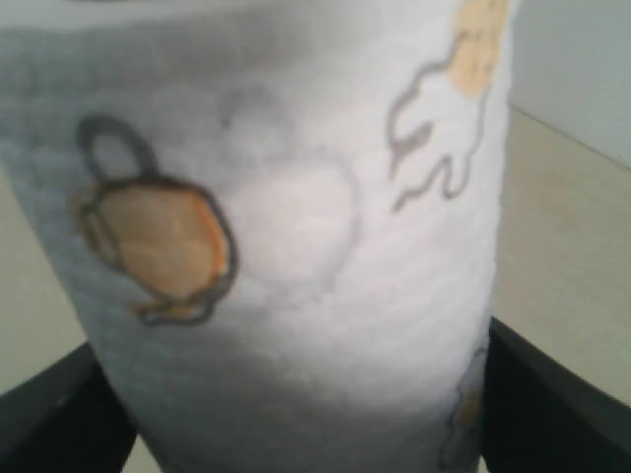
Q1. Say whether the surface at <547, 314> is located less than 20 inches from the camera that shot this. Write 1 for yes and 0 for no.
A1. 1

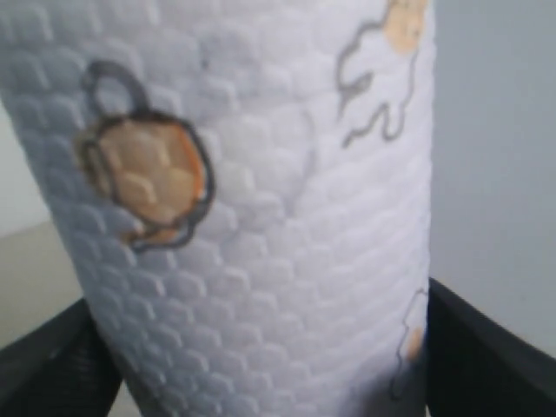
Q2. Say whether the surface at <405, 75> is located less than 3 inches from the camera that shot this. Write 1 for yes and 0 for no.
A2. 1

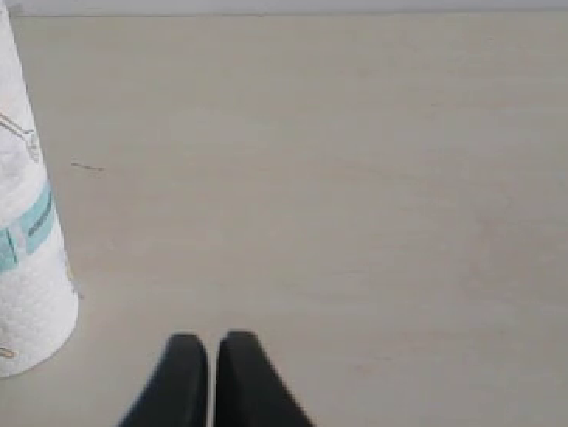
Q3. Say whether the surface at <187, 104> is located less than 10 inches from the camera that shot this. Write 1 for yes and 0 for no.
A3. 0

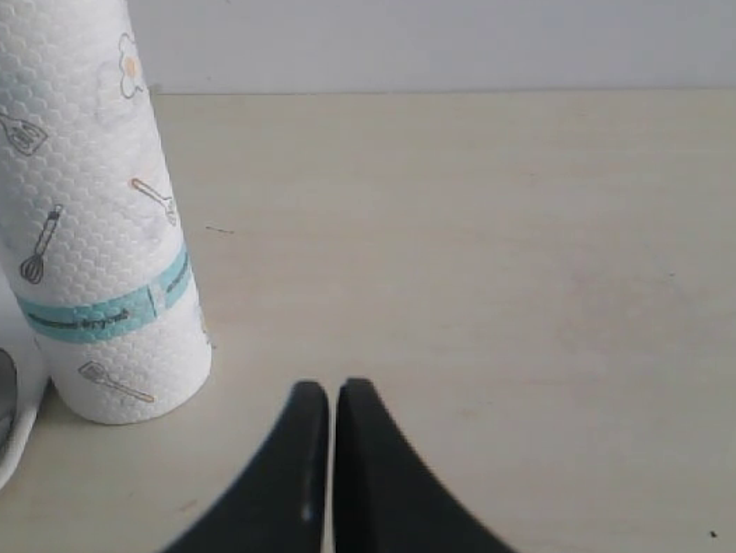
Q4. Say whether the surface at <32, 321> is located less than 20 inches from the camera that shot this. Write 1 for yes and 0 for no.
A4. 1

